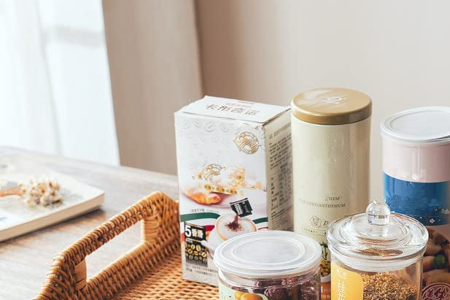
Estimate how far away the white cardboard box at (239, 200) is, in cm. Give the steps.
Endpoints: (206, 96), (215, 286)
True span ≈ 16.9 cm
Apparent span = sqrt((215 - 206)^2 + (286 - 96)^2) = 190 px
Focal length ≈ 1390 px
Distance = focal length * true span / apparent span = 1390 * 16.9 / 190 = 123.6 cm
